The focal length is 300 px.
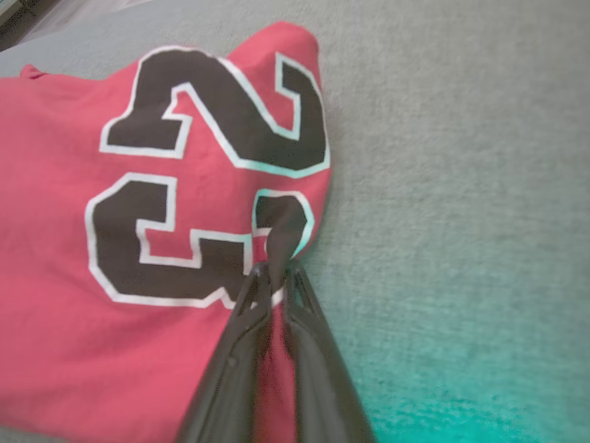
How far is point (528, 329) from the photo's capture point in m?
0.081

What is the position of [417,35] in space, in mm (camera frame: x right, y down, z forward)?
(56, -85, 148)

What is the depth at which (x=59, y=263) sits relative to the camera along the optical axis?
9.7cm

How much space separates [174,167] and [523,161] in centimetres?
11.2

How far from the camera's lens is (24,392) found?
0.274 feet

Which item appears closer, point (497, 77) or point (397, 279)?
point (397, 279)

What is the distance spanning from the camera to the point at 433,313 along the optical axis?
8.8cm

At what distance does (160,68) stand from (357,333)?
0.349 ft

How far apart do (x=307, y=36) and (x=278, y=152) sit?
48mm

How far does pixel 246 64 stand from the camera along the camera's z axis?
0.099m

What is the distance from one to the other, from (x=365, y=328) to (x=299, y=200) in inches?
1.74

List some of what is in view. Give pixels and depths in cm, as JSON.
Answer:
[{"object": "jersey", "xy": [32, 245], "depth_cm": 10.1}]

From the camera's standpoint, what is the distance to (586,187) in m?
0.096

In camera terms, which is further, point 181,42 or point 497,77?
point 181,42

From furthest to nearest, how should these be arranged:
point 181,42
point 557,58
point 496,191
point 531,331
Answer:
point 181,42 → point 557,58 → point 496,191 → point 531,331

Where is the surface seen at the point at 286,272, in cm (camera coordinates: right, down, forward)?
(-0.3, 1.6, 9.2)

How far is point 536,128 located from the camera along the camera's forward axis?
11.0cm

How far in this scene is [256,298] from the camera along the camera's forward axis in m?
0.085
